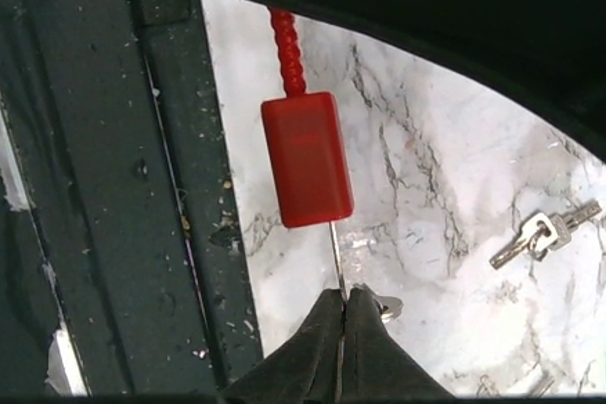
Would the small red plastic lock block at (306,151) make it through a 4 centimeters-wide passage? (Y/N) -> Y
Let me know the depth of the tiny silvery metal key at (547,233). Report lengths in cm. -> Roughly 31.0 centimeters from the viewpoint.
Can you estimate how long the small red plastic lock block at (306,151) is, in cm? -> Best guess, 3.1 centimeters.
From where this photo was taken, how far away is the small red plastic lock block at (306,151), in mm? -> 133 millimeters from the camera.
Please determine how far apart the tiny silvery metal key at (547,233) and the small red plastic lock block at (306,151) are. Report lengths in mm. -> ~213 millimeters
